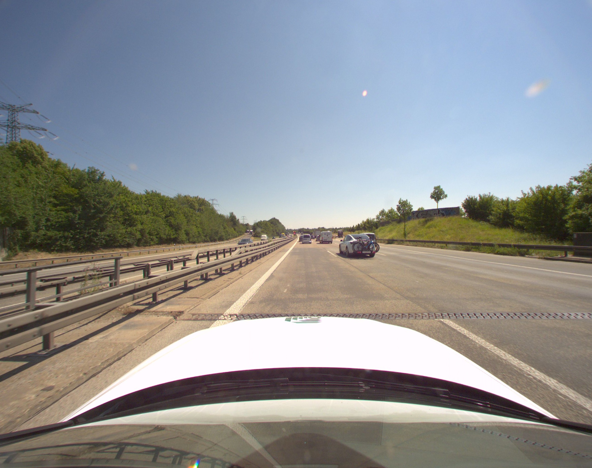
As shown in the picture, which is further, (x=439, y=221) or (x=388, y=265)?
(x=439, y=221)

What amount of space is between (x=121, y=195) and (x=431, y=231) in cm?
4870

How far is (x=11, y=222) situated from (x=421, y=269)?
33214 millimetres

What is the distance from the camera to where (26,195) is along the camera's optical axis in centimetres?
2058

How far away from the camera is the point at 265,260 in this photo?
46.2 ft

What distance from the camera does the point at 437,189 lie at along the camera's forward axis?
4076 centimetres

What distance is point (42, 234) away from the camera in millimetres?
24027

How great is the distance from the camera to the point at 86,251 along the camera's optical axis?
28.6 metres

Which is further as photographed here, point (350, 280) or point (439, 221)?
point (439, 221)

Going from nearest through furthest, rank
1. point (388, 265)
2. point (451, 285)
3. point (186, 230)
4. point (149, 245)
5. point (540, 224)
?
point (451, 285) → point (388, 265) → point (540, 224) → point (149, 245) → point (186, 230)

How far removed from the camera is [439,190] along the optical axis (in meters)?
40.4

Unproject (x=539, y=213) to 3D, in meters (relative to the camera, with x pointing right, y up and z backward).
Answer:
(22.73, 1.79, -21.00)

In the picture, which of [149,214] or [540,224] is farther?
[149,214]

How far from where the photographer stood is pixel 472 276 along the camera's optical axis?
25.6 feet

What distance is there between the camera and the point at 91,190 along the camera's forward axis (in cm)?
2778

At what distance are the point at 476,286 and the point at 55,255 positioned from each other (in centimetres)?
3730

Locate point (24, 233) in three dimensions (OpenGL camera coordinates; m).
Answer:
(-27.70, -0.04, -22.26)

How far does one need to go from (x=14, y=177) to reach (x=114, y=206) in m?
10.4

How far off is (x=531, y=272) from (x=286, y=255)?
13.3 meters

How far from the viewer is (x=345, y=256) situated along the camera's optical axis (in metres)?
16.0

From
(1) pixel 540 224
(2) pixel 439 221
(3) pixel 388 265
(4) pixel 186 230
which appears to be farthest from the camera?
(4) pixel 186 230

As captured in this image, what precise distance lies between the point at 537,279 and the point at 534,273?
1.63 metres

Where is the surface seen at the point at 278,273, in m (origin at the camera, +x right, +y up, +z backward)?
(-0.88, -1.63, -9.01)
